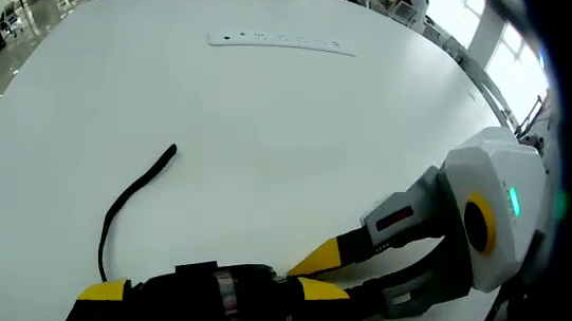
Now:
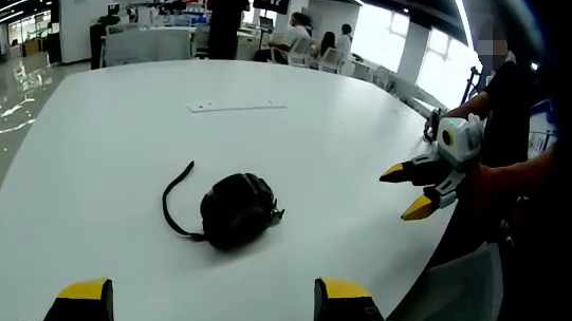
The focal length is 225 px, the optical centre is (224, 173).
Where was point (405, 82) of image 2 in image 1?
[474, 63]
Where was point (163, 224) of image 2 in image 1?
[99, 267]
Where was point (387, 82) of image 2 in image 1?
[456, 56]
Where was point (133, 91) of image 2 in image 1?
[142, 17]
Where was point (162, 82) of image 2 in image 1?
[184, 5]
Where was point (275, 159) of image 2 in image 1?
[327, 155]
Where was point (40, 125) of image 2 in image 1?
[23, 73]
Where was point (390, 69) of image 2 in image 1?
[461, 43]
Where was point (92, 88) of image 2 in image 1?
[96, 16]
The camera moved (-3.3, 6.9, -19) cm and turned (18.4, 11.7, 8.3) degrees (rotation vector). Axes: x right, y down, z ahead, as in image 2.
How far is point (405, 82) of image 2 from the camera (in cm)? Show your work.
Match in image 1: (474, 63)
Lens distortion: too large to triangulate
Depth by eye ≈ 345.0 cm
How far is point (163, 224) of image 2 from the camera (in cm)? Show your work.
Match in image 1: (99, 267)
Lens distortion: too large to triangulate
Depth by eye ≈ 28.8 cm
